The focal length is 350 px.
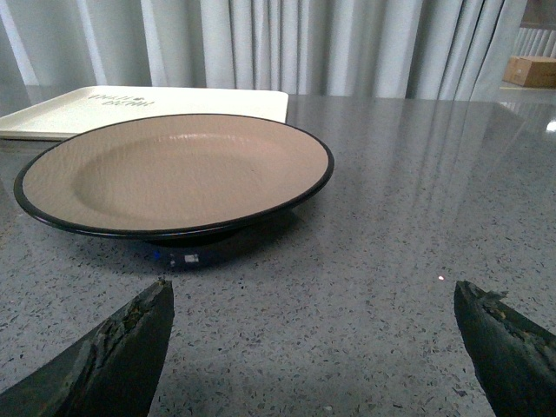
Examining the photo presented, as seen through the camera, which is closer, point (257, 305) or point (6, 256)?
point (257, 305)

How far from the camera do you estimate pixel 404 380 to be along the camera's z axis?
6.23 inches

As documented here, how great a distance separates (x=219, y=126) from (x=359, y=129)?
0.24m

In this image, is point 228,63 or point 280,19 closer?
point 280,19

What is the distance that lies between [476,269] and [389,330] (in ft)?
0.29

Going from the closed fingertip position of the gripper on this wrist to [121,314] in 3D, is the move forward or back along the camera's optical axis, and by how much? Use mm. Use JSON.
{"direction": "back", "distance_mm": 19}

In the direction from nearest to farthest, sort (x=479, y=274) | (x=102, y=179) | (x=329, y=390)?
(x=329, y=390), (x=479, y=274), (x=102, y=179)

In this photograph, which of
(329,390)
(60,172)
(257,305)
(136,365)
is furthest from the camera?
(60,172)

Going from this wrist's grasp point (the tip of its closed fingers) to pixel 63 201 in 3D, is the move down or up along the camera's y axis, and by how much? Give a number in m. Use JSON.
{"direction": "up", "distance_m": 0.030}

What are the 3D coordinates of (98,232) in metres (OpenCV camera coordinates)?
(-0.090, 0.010, 0.173)

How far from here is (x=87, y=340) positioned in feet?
0.24

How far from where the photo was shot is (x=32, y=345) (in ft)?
0.56

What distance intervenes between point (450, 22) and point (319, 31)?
233 mm

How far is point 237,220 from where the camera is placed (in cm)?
18.4

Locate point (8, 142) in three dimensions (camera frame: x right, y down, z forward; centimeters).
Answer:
(-33.5, -8.7, 42.5)

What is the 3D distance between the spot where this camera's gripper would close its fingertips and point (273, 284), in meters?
0.12

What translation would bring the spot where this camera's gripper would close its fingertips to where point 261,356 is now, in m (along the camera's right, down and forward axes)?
(-0.016, 0.048, 0.068)

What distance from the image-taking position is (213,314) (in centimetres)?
19.1

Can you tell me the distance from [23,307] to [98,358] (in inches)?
6.55

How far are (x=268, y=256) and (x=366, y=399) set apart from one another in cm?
11.0

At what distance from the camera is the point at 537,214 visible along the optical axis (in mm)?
296

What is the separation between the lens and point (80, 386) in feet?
0.21

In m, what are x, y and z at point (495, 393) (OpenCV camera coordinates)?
(0.053, 0.044, 0.084)

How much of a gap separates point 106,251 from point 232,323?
0.11 meters

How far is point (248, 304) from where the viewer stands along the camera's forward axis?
198mm

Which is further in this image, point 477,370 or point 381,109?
point 381,109

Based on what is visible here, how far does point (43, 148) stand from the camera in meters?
0.41
